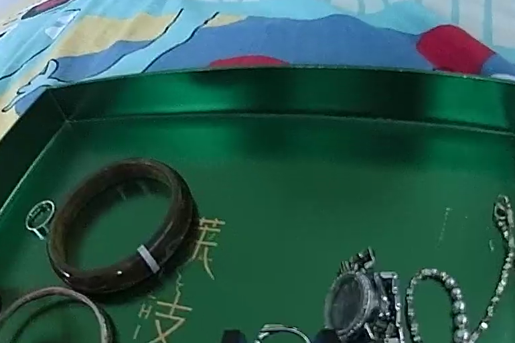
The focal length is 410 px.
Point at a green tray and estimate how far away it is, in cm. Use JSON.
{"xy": [303, 167], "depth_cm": 19.1}
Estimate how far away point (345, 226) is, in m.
0.168
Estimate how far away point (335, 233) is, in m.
0.166
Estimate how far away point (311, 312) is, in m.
0.147
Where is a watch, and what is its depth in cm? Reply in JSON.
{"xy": [361, 309], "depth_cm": 12.5}
